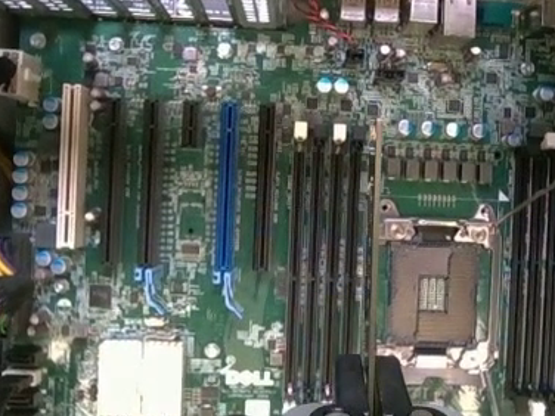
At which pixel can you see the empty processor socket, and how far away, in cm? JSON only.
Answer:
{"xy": [442, 291], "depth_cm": 32.1}

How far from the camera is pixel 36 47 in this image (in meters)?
0.32

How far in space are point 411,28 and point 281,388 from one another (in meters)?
0.21

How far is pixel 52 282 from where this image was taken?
326 mm

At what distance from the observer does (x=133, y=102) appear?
0.32 meters

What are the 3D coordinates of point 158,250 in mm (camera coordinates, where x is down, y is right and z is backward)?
(23, -64, -324)

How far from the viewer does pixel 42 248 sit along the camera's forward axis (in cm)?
32.3

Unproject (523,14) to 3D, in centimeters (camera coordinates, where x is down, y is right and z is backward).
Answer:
(-10.9, 13.8, -31.3)

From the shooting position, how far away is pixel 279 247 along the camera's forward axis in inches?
12.74

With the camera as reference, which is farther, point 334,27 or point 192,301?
point 192,301

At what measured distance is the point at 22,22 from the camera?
322 mm

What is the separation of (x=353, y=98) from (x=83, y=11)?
5.92 inches

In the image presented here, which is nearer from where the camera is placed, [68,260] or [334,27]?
[334,27]

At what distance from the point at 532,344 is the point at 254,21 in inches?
9.26

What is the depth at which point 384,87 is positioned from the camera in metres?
0.32

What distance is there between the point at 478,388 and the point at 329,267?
109 mm

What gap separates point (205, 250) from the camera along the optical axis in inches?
12.77

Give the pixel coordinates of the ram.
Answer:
(375, 233)
